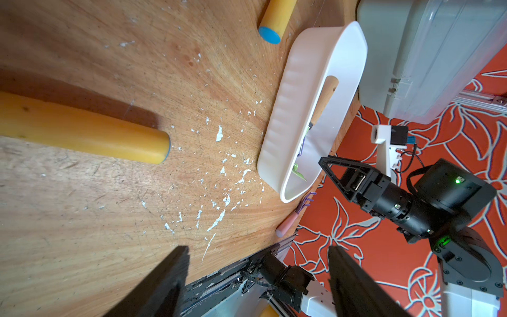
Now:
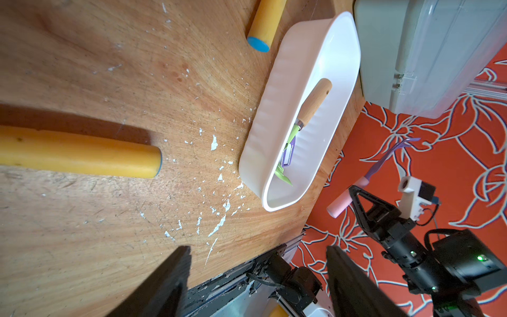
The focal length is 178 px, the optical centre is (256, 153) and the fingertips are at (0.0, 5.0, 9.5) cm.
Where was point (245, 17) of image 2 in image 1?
[258, 6]
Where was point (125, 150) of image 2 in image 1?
[133, 132]
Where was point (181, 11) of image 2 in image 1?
out of view
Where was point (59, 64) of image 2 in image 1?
[70, 32]
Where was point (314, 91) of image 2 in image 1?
[322, 90]
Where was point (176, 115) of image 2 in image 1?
[185, 101]
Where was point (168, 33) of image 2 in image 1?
[183, 14]
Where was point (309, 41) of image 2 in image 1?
[321, 46]
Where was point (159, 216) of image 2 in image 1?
[161, 206]
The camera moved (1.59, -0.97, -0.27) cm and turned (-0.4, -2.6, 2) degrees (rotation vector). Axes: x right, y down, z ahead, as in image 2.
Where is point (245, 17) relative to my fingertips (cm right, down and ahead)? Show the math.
In image 1: (258, 6)
Lens distortion: small
Corrected for the turn = (258, 6) rotated by (0.4, 2.6, -2) degrees = (261, 4)
Disparity in x = 261 - 245 = 16 px
Pixels from centre = 261 - 256 = 5 px
Depth = (focal length * move right - pixels from centre * move ahead) / disparity = (178 * 1.59 - 5 * (-0.27)) / 16 = (283.02 - (-1.35)) / 16 = 284.37 / 16 = 17.8 cm
Right of the camera ≈ -1.1 cm
Down from the camera ≈ -12.8 cm
From the fingertips = (right, down, depth) - fingertips = (-1.1, -12.8, 17.8) - (0.0, 5.0, 9.5) = (-1.1, -17.8, 8.3) cm
If I closed now, would that point be between the fingertips? no
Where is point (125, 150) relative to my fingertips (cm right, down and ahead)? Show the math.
In image 1: (133, 132)
Lens distortion: small
Corrected for the turn = (133, 132) rotated by (0.4, 2.6, -2) degrees = (144, 135)
Disparity in x = 144 - 125 = 19 px
Pixels from centre = 144 - 256 = -112 px
Depth = (focal length * move right - pixels from centre * move ahead) / disparity = (178 * 1.59 - (-112) * (-0.27)) / 19 = (283.02 - 30.24) / 19 = 252.78 / 19 = 13.3 cm
Right of the camera = (x - centre x) * depth / focal length = (125 - 256) * 13.3 / 178 = -9.8 cm
Down from the camera = (y - centre y) * depth / focal length = (150 - 153) * 13.3 / 178 = -0.2 cm
From the fingertips = (right, down, depth) - fingertips = (-9.8, -0.2, 13.3) - (0.0, 5.0, 9.5) = (-9.8, -5.2, 3.8) cm
If I closed now, would that point be between the fingertips? no
